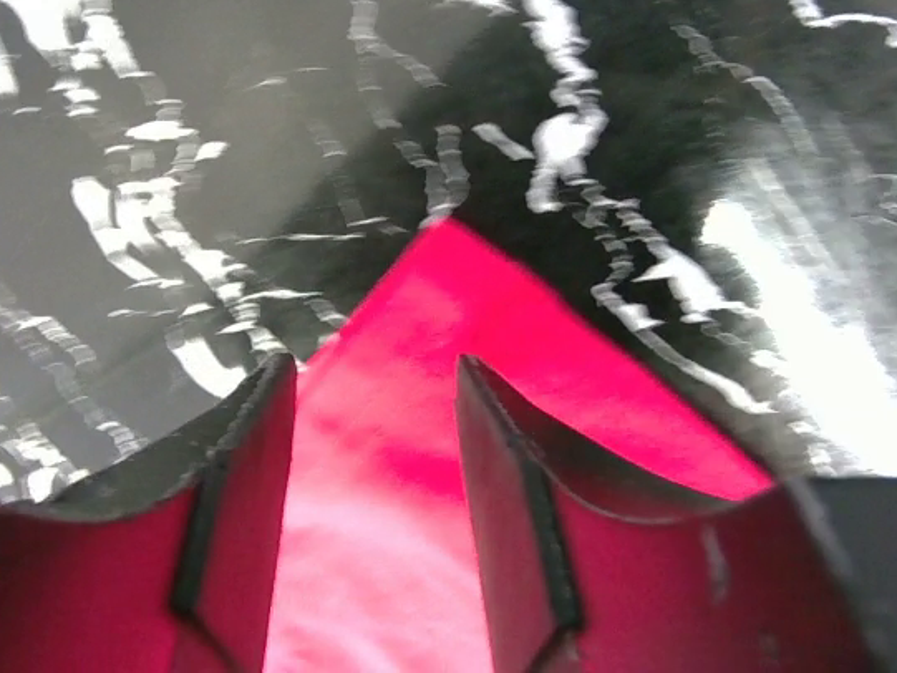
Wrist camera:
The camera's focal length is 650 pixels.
fingertips—the red fabric at (378, 582) distance (metres)? Format: JSON
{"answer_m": 0.076}
